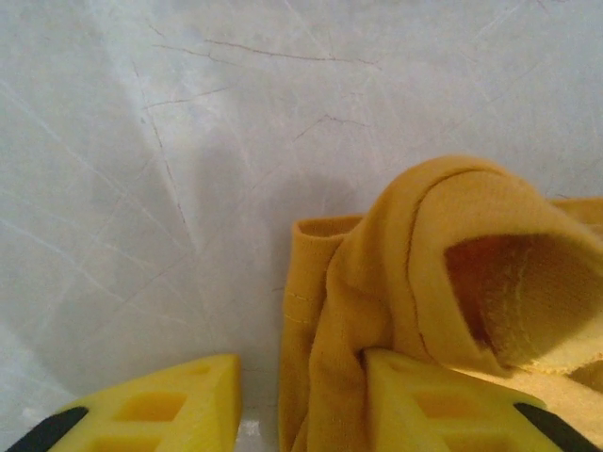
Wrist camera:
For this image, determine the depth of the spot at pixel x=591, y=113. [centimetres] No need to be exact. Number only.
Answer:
11
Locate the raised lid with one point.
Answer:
can't see any raised lid
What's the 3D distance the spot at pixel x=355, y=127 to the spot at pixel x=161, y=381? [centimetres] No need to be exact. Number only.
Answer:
7
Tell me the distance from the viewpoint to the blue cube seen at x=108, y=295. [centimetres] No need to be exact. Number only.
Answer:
can't see any blue cube
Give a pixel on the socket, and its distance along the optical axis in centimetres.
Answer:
socket not found
